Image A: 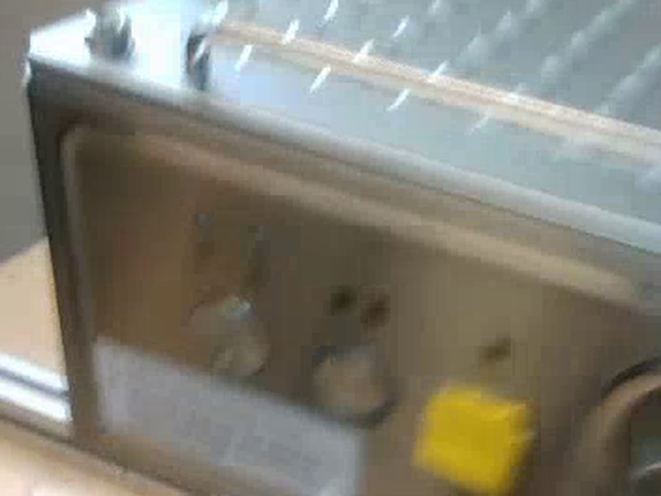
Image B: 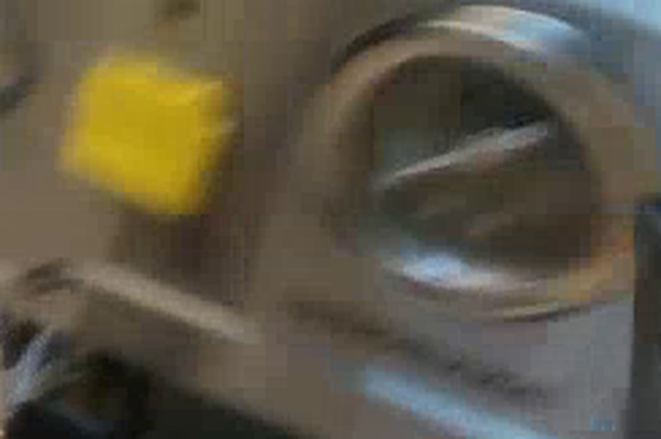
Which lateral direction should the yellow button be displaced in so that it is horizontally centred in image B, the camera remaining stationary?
Right.
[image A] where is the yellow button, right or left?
Right.
